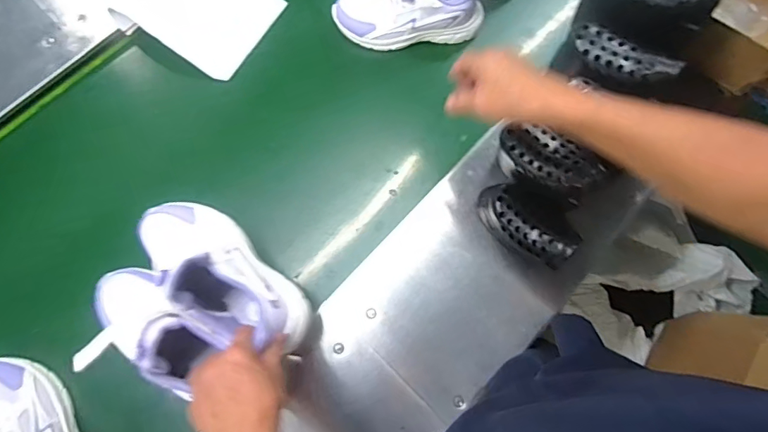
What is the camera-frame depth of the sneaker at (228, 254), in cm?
53.7
